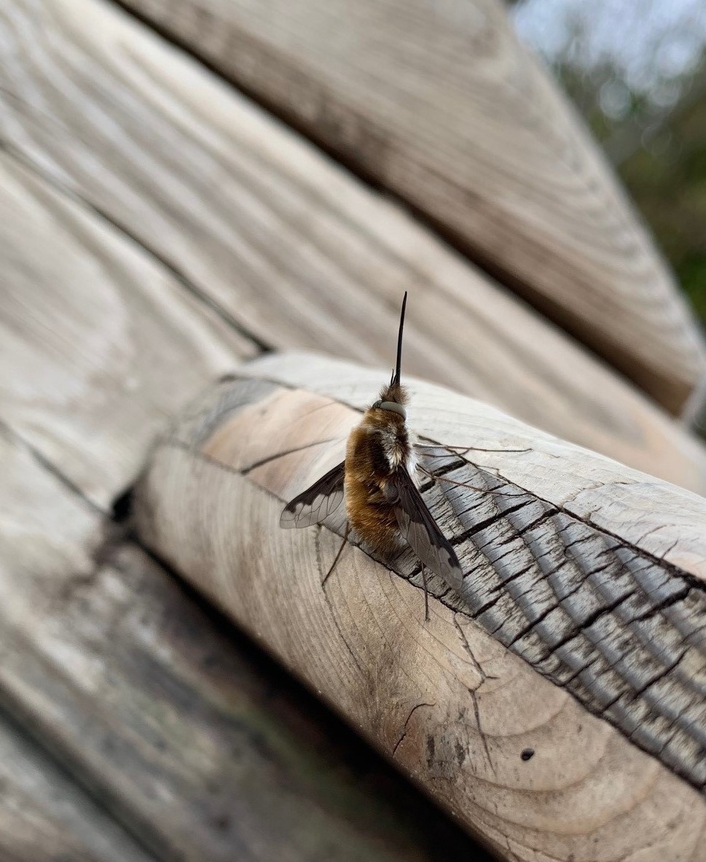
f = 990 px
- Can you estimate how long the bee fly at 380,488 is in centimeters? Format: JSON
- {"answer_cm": 2.0}
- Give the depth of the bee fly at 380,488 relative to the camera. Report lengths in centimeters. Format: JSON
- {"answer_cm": 6.3}
